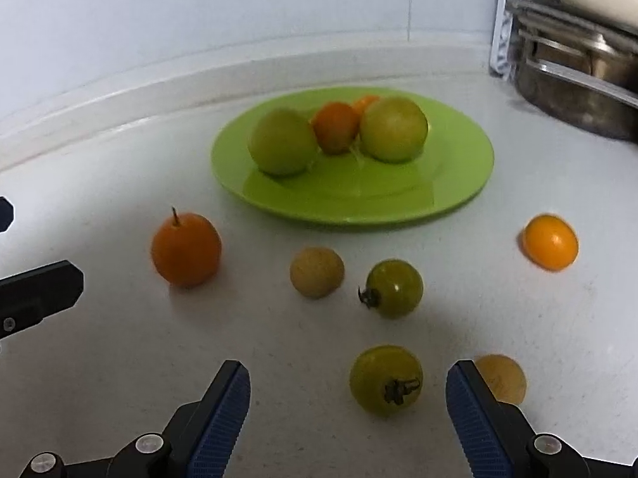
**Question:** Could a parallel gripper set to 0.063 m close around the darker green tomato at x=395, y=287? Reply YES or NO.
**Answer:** YES.

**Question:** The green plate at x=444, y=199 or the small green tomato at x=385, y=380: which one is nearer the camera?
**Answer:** small green tomato

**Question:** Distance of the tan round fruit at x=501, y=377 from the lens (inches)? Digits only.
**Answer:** 5.6

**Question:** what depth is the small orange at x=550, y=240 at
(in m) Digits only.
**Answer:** 0.202

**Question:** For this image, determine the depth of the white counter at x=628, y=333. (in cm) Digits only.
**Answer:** 17.9

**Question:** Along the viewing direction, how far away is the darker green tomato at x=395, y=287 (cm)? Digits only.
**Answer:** 18.0

